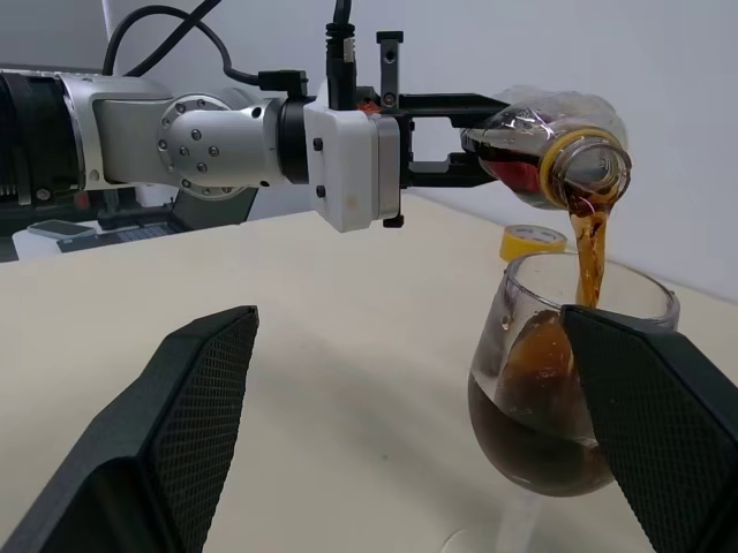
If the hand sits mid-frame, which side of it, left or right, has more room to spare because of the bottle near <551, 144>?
left

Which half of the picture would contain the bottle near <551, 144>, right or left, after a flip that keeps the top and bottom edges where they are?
left

